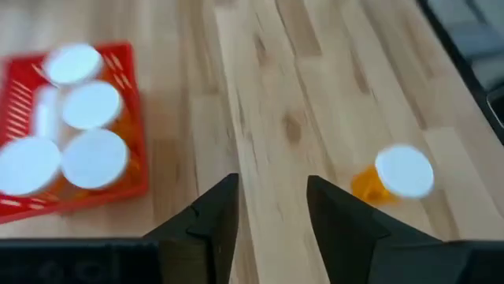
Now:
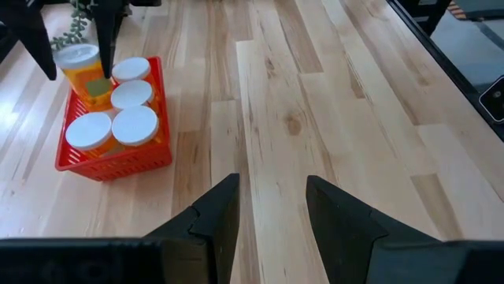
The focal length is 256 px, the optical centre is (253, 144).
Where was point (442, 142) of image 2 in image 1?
[449, 150]
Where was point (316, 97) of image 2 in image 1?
[316, 92]
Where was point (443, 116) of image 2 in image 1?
[450, 118]
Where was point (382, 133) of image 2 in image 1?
[389, 140]
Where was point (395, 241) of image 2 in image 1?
on the gripper
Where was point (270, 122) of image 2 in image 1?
[265, 126]
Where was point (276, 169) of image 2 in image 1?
[275, 188]
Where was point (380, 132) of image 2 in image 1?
[387, 139]
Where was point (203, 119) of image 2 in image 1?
[183, 121]
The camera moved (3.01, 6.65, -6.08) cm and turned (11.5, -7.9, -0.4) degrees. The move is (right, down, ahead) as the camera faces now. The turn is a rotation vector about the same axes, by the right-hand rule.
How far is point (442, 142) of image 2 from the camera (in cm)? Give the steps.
Match in image 1: (449, 150)
Lens distortion: small
Without the rotation = (449, 150) rotated by (-11.5, 7.9, 0.4) degrees = (519, 209)
Shift in x = 519 − 442 = 77 px
Pixels from centre = 519 − 253 = 266 px
Depth = (focal length × move right − pixels from centre × move ahead) / shift = (256 × 3.01 − 266 × (-6.08)) / 77 = (770.56 − (-1617.28)) / 77 = 2387.84 / 77 = 31.0 cm
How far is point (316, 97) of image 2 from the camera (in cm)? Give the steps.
Match in image 1: (316, 92)
Lens distortion: small
Without the rotation = (316, 92) rotated by (-11.5, 7.9, 0.4) degrees = (354, 144)
Shift in y = 144 − 97 = 47 px
Pixels from centre = 144 − 144 = 0 px
Depth = (focal length × move down − pixels from centre × move ahead) / shift = (256 × 6.65 − 0 × (-6.08)) / 47 = (1702.4 − 0) / 47 = 1702.4 / 47 = 36.2 cm
